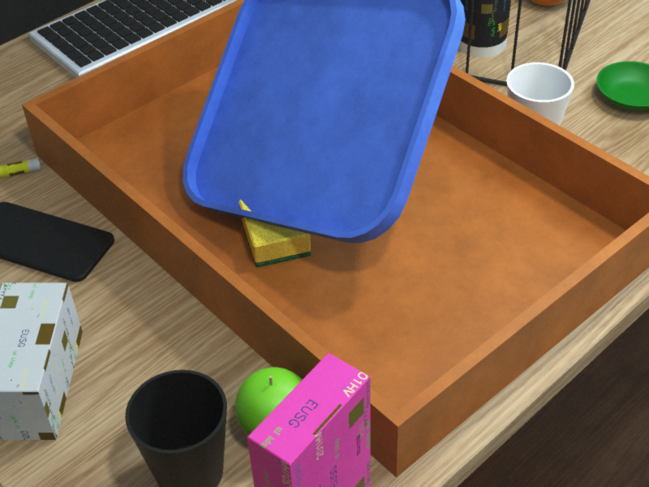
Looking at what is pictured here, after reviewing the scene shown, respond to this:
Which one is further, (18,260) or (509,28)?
(509,28)

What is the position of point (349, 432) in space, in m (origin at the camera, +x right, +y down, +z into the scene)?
(0.018, 0.137, 0.750)

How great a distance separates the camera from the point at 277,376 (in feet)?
2.931

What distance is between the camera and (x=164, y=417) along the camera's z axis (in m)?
0.885

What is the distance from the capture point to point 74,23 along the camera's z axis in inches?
54.65

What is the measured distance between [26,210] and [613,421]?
1.173 m

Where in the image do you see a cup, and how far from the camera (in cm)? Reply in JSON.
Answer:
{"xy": [180, 424], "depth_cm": 89.8}

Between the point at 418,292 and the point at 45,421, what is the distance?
38.0 cm

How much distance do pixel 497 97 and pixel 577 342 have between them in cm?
30.3

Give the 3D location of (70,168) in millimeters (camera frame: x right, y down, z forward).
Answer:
(-281, -83, 1142)

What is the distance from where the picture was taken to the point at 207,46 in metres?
1.295

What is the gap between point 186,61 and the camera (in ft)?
4.210

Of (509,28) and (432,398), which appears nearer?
(432,398)

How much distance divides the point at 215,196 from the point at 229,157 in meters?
0.046

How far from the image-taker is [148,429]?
2.861ft

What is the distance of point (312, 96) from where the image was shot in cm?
108.2

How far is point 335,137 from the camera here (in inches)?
41.27
